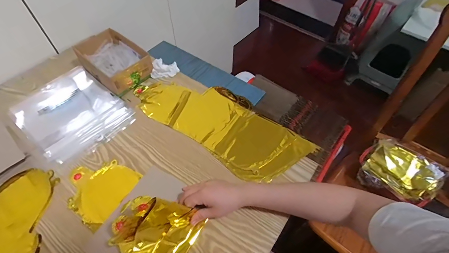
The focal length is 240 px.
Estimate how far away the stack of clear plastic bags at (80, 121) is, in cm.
59.2
